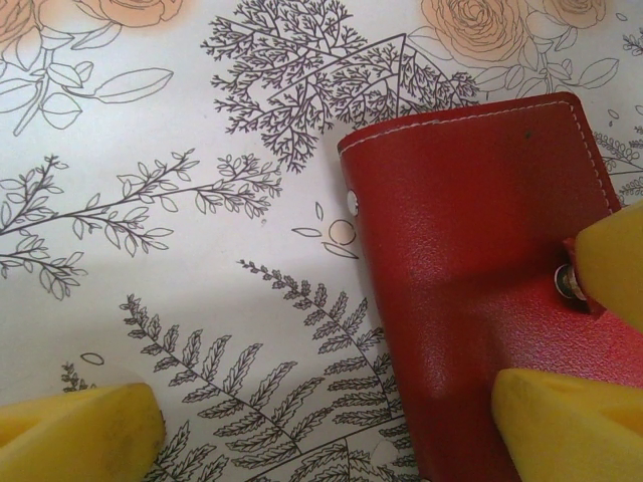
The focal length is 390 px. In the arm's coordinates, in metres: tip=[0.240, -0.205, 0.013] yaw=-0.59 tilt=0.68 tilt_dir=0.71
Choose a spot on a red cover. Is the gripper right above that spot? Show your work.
Red cover: at (472, 195)
Spot straight below the gripper: (326, 380)
Gap right in the image ~ 0.033 m
Gap up in the image ~ 0.045 m
Image right, in the arm's axes = (cos(yaw), sin(yaw)) = (cos(-0.59), sin(-0.59)) = (0.831, -0.556)
Image up, in the arm's axes = (-sin(yaw), cos(yaw)) = (0.556, 0.831)
Move = gap right * image right + gap up * image up = 0.033 * (0.831, -0.556) + 0.045 * (0.556, 0.831) = (0.052, 0.019) m
New position = tip + move = (0.240, -0.205) + (0.052, 0.019) = (0.292, -0.186) m
Distance to move = sqrt(0.052**2 + 0.019**2) = 0.055 m
Lined up (within 0.02 m)? 0.055 >= 0.02, so no
